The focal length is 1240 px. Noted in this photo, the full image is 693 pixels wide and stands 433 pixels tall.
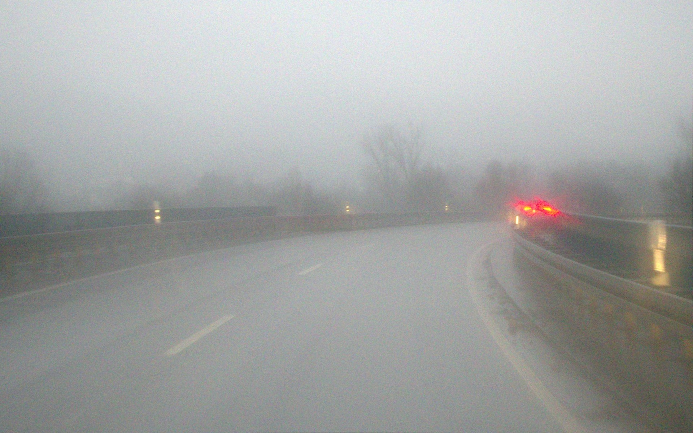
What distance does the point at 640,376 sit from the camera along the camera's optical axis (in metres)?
10.3

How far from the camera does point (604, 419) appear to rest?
8741mm

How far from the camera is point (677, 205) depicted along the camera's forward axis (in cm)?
1030

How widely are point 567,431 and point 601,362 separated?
219 centimetres

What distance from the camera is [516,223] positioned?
94.9ft

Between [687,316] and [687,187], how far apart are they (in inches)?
42.1

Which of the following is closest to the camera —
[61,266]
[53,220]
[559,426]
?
[559,426]

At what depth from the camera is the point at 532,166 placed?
29.0 m

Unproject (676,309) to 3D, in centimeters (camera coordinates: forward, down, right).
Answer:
(1038, 81, 279)

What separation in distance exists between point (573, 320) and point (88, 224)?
19.2 metres

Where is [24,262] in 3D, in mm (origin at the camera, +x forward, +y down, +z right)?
(21562, 871, -5567)

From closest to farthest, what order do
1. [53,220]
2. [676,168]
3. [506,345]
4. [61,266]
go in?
[676,168] < [506,345] < [61,266] < [53,220]

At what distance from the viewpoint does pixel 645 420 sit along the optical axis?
8481mm

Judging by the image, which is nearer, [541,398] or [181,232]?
[541,398]

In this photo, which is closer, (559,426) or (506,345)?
(559,426)

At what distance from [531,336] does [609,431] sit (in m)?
5.87

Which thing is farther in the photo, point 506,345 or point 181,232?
point 181,232

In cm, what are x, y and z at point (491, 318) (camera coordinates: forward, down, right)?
(1592, 136, 190)

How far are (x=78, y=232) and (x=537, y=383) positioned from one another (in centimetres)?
1889

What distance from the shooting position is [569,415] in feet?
29.2

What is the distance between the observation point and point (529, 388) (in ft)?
33.4

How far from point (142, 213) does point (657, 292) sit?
2324 cm

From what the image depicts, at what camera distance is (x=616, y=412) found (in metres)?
8.88
